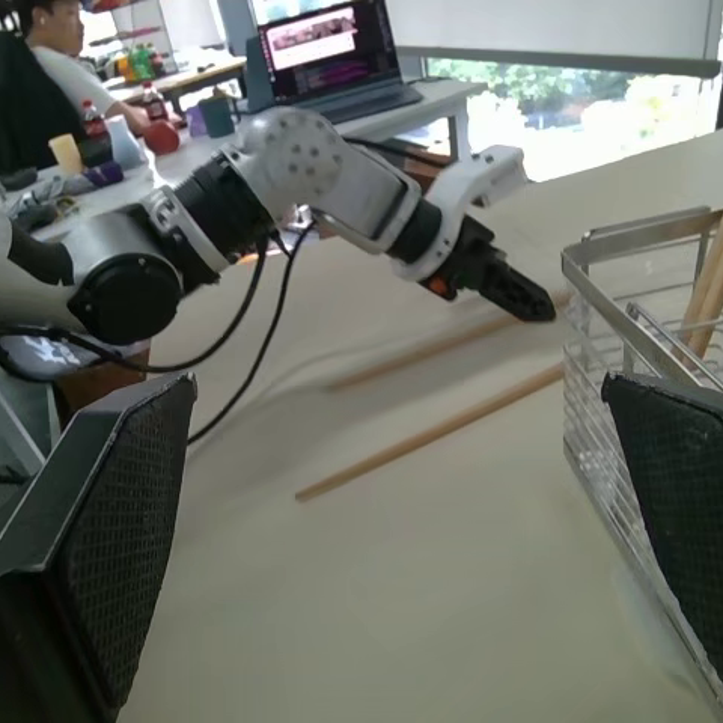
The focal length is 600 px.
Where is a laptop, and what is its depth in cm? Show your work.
Location: (330, 56)
Opposite edges: (270, 82), (395, 48)
Size in the image = √((395 − 270)² + (82 − 48)²) = 130 px
Actual size ≈ 25.8 cm
Distance = focal length × actual size ÷ size in the image = 600 × 25.8 ÷ 130 = 119.1 cm
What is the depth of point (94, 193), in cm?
114.3
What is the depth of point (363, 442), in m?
0.409
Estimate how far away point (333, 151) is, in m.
0.386
